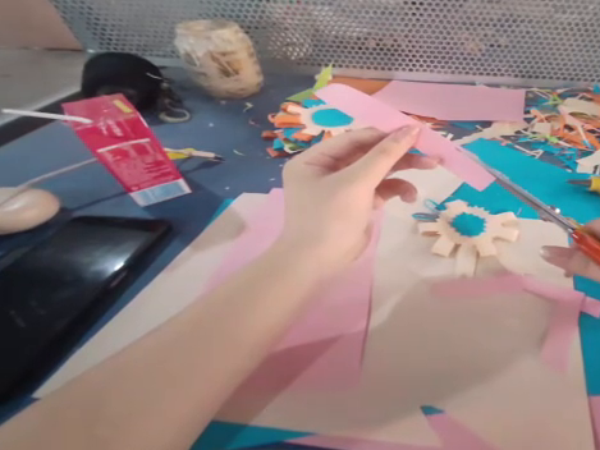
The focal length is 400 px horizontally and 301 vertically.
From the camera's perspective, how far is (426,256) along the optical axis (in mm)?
312

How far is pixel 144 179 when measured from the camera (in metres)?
0.413

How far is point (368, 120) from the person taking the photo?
0.802 feet

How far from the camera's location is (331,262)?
0.235 m

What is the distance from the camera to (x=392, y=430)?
23.5 centimetres

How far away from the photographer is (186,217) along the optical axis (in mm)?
411

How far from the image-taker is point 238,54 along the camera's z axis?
54.8 cm

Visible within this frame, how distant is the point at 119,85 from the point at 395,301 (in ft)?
1.592

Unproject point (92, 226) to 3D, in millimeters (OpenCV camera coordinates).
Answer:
(-152, -4, 415)

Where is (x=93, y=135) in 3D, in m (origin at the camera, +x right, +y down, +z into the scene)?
(-0.144, -0.091, 0.371)

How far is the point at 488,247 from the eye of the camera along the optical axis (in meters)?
0.303

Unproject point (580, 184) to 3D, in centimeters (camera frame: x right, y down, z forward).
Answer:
(26.1, -4.4, 33.2)

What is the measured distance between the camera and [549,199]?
0.331 metres
